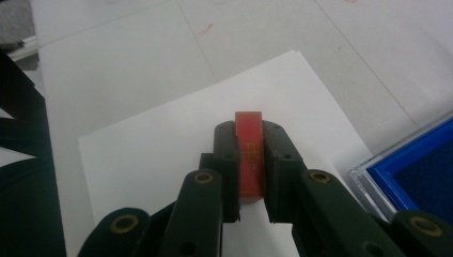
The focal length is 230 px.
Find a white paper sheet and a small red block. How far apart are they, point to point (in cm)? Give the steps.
White paper sheet: pixel (160, 144), depth ≈ 13.5 cm
Small red block: pixel (250, 155), depth ≈ 9.1 cm
Gap across the image ≈ 4.7 cm
Depth gap = 13.5 - 9.1 = 4.4 cm
Straight-line distance = √(gap across the image² + depth gap²) = √(4.7² + 4.4²) = 6.4 cm
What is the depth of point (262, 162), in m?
0.090
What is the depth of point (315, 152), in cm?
12.8
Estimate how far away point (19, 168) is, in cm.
17.4
